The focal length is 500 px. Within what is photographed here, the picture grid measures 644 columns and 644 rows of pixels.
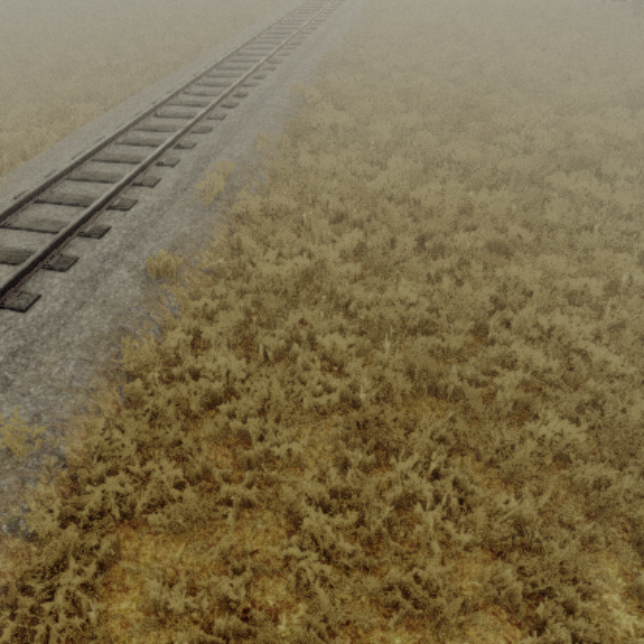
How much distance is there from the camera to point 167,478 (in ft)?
16.2

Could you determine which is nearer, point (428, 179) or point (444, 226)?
point (444, 226)

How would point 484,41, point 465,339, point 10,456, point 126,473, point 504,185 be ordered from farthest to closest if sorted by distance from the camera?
point 484,41 → point 504,185 → point 465,339 → point 126,473 → point 10,456

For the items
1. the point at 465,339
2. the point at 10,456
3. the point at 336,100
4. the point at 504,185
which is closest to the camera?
the point at 10,456

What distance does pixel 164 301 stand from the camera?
24.1 feet

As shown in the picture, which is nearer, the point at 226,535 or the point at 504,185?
the point at 226,535

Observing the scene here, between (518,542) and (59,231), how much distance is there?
8.20 meters

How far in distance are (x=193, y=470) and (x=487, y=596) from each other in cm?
307

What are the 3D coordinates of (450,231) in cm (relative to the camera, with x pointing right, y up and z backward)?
(228, 161, -967)

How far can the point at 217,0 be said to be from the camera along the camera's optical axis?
34.1 metres

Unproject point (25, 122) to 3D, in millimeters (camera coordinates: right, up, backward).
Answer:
(-8692, 5821, -14128)

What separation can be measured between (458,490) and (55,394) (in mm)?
4777

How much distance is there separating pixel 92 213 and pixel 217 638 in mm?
7446

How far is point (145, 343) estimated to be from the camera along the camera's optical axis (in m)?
6.70

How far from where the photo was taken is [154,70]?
18.3m

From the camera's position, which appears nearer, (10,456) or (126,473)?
(10,456)

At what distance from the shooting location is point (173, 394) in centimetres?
582

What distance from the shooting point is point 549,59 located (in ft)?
66.6

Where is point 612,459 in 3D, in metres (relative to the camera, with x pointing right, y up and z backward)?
(3.18, -1.56, -5.87)

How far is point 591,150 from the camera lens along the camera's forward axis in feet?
39.0

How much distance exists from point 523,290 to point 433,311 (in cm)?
137

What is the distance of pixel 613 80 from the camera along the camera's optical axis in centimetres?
1725

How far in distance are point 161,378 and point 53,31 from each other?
27.3 meters
